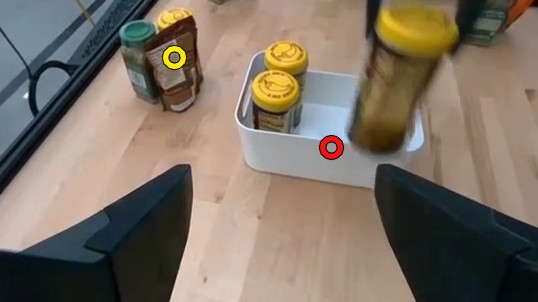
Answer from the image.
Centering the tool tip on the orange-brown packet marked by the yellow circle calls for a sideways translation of 4.1 in left.
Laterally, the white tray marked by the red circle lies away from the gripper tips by 2.8 in right.
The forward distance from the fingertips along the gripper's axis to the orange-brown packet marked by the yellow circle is 13.9 in.
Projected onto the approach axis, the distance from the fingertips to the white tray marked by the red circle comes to 9.3 in.
